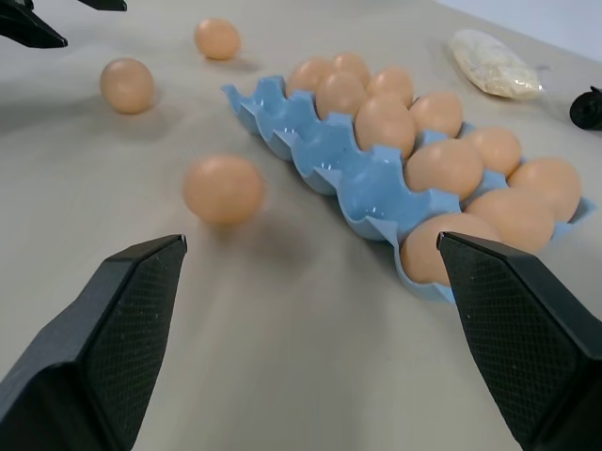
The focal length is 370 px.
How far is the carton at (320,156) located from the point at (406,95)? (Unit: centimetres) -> 10.9 centimetres
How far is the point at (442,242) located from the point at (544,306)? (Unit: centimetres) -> 4.2 centimetres
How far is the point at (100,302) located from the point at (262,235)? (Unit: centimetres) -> 15.7 centimetres
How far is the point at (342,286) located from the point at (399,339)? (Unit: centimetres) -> 3.9 centimetres
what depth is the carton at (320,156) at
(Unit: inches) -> 10.3 inches
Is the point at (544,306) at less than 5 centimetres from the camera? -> no
